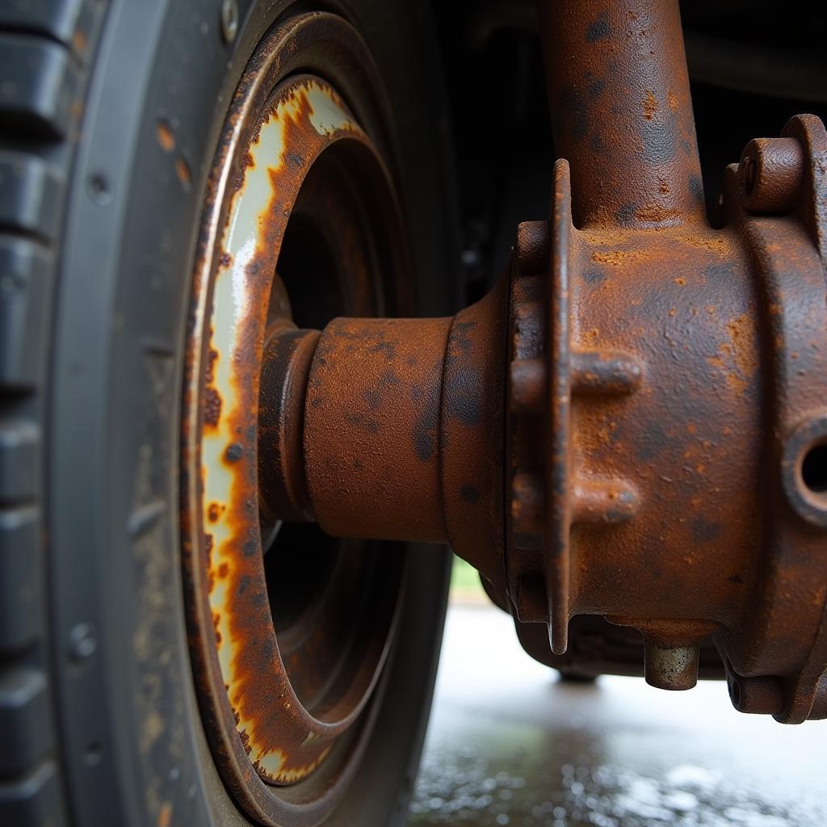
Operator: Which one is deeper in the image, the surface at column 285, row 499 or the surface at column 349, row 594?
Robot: The surface at column 349, row 594.
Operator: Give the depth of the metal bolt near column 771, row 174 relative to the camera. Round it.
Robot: 20 inches.
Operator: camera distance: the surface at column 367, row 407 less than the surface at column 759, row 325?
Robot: No.
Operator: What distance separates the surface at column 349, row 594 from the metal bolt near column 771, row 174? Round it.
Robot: 15 inches.
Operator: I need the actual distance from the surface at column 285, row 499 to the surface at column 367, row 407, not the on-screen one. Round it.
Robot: 3 inches.
